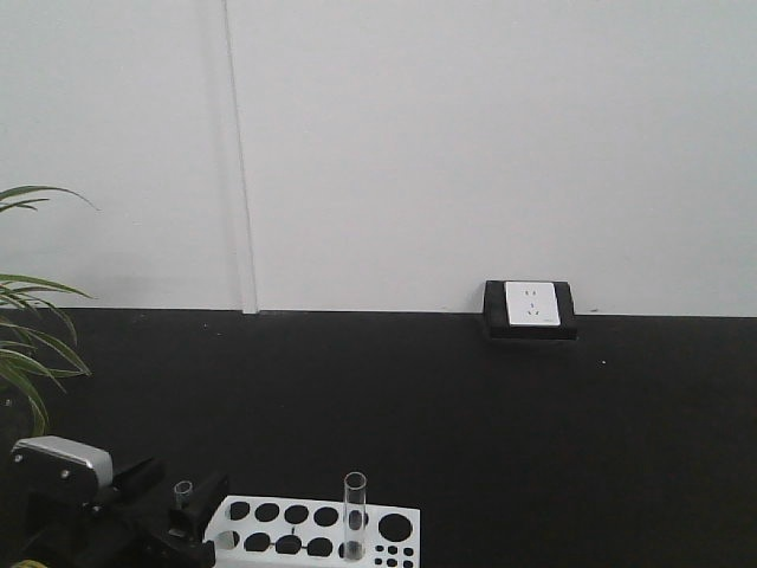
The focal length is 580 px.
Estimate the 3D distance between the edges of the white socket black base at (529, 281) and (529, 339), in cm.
10.4
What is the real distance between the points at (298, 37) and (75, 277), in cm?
60.6
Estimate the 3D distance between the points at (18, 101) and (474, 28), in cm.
73.6
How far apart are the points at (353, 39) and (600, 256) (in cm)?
56.2
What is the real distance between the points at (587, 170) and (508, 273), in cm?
21.8
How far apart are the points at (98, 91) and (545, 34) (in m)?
0.711
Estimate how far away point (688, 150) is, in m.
0.945
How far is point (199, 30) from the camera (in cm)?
90.0
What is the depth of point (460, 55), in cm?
89.9
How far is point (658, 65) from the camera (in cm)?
89.5
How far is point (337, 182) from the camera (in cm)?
98.9
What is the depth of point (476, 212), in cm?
99.7
